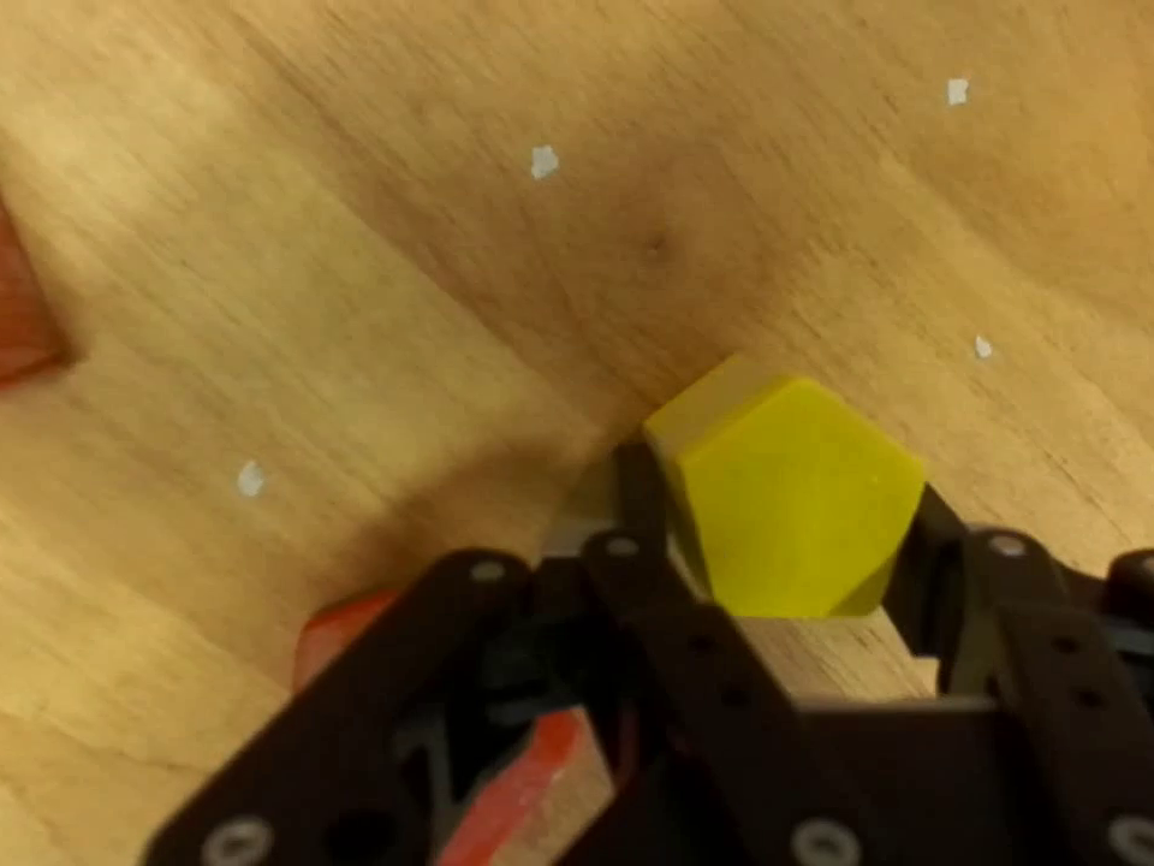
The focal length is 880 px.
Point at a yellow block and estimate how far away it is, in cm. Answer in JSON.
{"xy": [801, 499], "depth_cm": 13.8}
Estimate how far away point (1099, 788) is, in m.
0.073
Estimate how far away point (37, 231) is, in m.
0.149
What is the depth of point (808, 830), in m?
0.069
